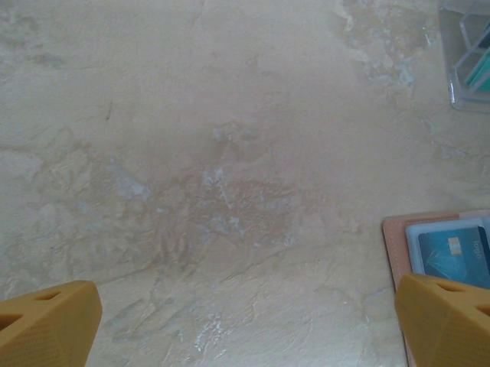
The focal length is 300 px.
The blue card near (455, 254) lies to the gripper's right.
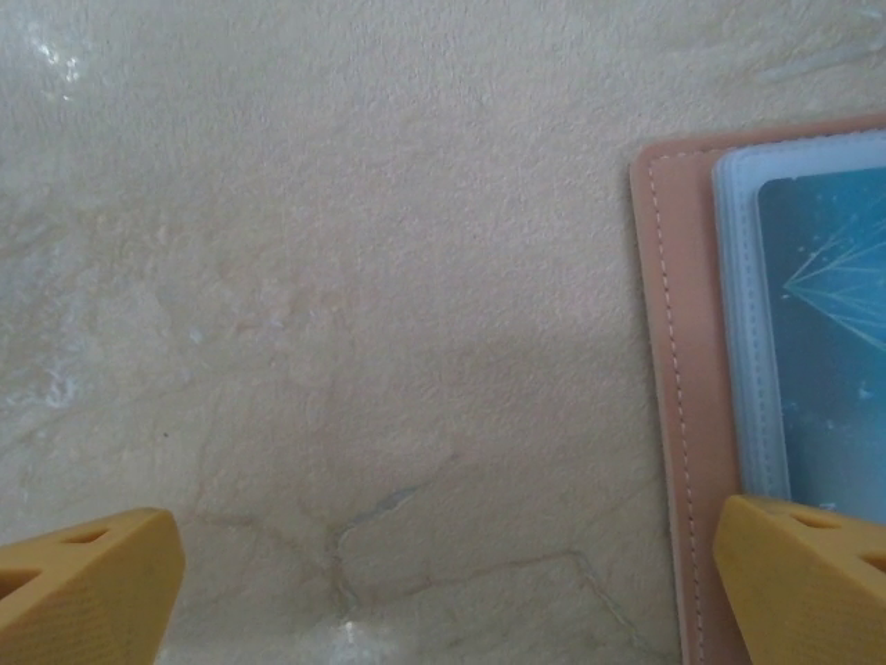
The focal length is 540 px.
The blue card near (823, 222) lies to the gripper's right.
